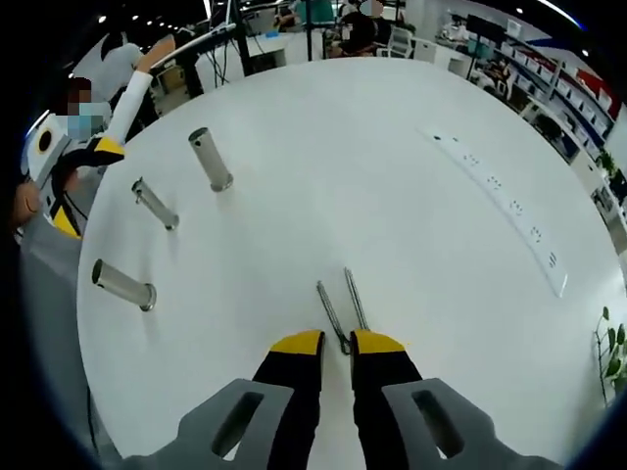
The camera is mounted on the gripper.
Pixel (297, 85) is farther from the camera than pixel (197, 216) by 152 millimeters.
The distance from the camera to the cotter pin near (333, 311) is 132 millimeters.
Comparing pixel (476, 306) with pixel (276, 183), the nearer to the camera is pixel (476, 306).
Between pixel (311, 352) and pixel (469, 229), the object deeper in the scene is pixel (469, 229).
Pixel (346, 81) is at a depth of 333 millimeters.
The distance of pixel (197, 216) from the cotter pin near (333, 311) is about 152 millimeters.
